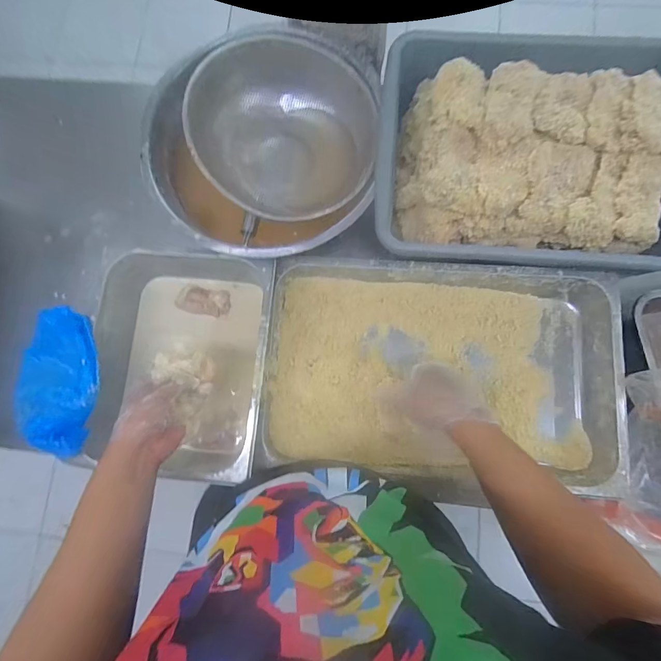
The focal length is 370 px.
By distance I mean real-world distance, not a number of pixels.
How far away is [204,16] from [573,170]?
7.030 feet

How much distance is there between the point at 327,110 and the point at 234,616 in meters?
0.66

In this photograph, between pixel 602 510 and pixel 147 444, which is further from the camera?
pixel 602 510

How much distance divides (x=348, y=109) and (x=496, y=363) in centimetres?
46.8

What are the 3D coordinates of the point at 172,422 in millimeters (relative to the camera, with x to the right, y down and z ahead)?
(-189, 110, 446)

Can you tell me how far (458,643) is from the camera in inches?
7.31

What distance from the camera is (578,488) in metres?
0.51

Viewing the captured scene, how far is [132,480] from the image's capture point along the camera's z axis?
15.83 inches

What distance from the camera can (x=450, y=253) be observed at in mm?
540

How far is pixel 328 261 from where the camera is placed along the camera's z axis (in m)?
0.59

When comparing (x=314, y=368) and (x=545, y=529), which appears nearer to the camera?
(x=545, y=529)

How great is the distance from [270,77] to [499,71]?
33.3 cm

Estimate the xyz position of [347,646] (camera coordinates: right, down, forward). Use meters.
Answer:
(0.009, 0.165, 0.195)

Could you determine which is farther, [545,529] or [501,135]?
[501,135]

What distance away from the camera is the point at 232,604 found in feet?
0.76

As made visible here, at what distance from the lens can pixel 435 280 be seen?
58.5 cm

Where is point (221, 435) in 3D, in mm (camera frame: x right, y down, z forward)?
(-171, 166, 589)

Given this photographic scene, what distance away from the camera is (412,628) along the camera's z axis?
0.646 ft

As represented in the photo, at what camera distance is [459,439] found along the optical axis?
0.44 meters

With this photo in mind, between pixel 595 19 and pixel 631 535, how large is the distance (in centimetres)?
224.6

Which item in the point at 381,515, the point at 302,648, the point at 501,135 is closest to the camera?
the point at 302,648

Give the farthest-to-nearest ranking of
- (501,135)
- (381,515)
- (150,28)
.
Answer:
1. (150,28)
2. (501,135)
3. (381,515)

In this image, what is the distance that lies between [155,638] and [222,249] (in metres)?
0.43
